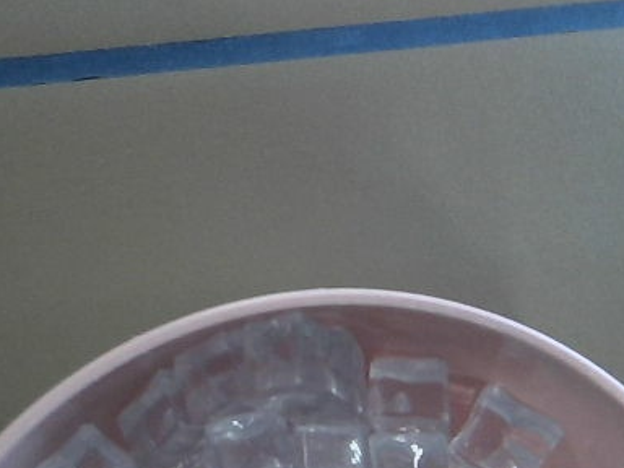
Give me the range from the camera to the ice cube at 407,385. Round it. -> 21cm
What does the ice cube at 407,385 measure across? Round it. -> 2cm
